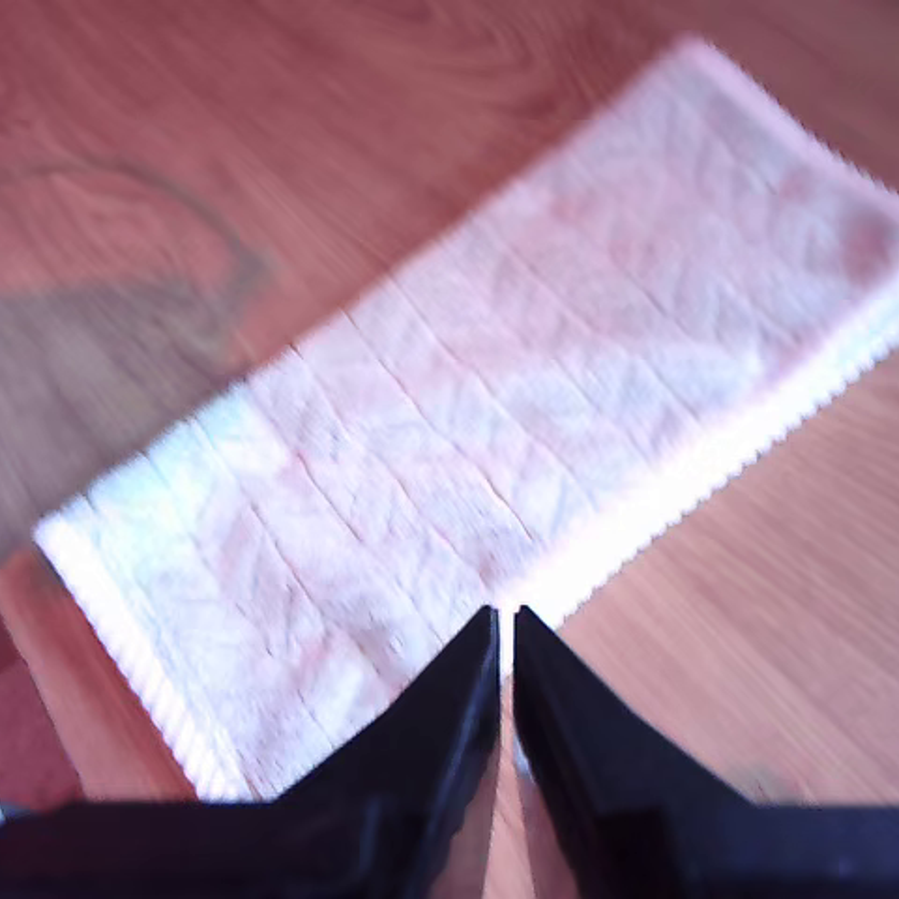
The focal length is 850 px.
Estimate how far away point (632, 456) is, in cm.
25.7
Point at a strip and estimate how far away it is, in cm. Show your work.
Location: (499, 429)
Edges: (141, 690), (845, 165)
Apparent size = sqrt((845 - 141)^2 + (690 - 165)^2) = 878 px
Real size ≈ 27.9 cm
Distance from the camera = focal length * real size / apparent size = 850 * 27.9 / 878 = 27.0 cm
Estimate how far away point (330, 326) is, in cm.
30.0
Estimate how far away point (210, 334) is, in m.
0.326
